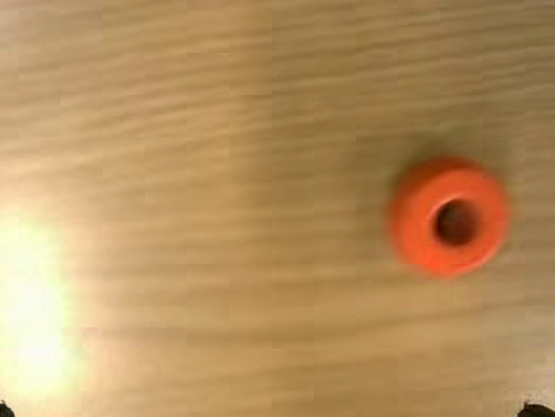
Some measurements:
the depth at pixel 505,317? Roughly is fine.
21 centimetres.

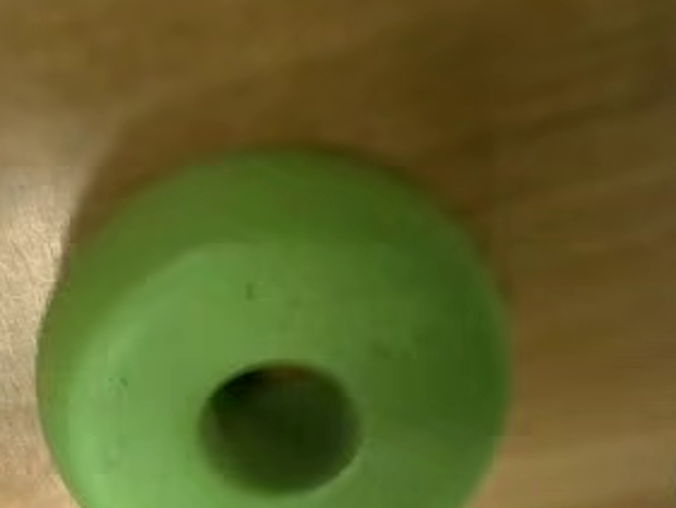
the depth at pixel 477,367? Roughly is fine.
10 centimetres.

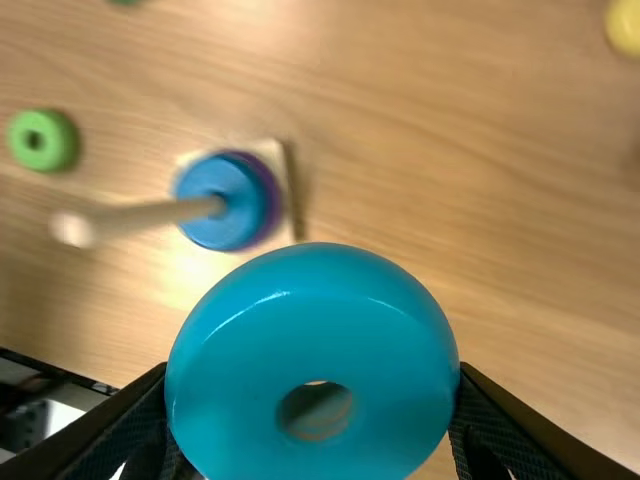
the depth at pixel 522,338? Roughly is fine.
31 centimetres.

